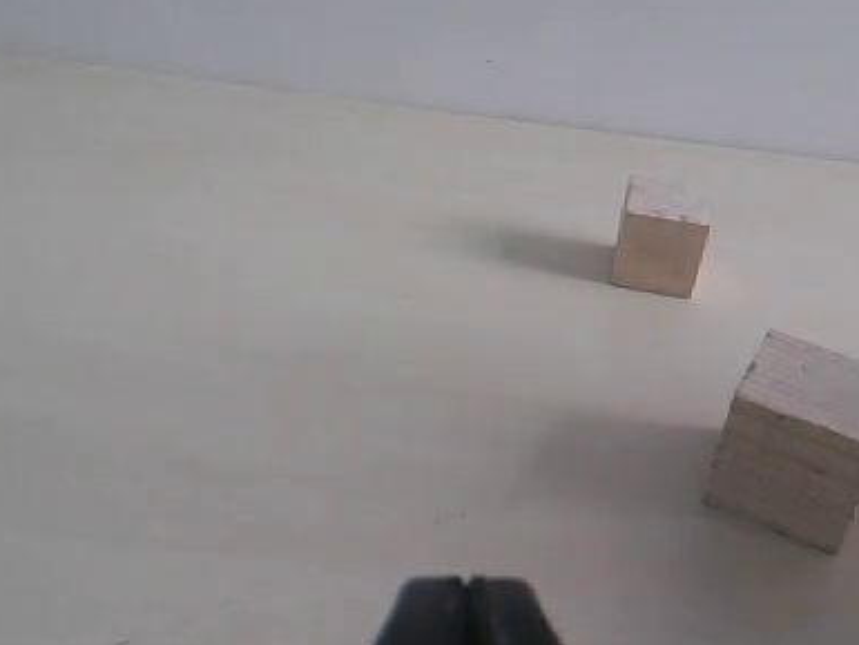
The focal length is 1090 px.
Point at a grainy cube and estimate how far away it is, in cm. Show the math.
Position in the image: (663, 228)
Edge pixels: (652, 290), (672, 187)
Apparent size = √((672 − 652)² + (290 − 187)²) = 105 px
Actual size ≈ 4.9 cm
Distance from the camera = focal length × actual size ÷ apparent size = 1090 × 4.9 ÷ 105 = 50.9 cm
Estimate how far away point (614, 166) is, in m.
0.631
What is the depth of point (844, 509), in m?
0.374
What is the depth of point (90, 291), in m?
0.475
